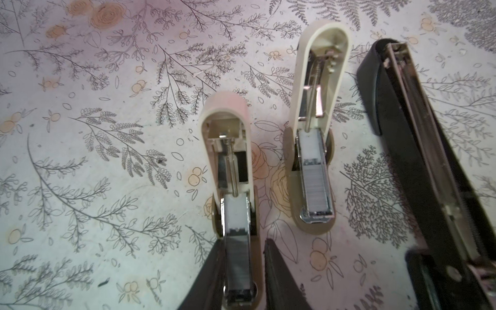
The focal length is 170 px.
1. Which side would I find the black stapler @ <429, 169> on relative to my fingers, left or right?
right
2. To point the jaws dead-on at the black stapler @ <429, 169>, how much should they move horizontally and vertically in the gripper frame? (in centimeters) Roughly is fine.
11 cm right, 3 cm up
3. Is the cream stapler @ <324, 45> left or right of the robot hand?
right
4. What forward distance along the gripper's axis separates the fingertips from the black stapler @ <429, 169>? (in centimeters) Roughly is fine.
roughly 2 cm
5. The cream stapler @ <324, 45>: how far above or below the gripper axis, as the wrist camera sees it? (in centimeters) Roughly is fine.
9 cm up
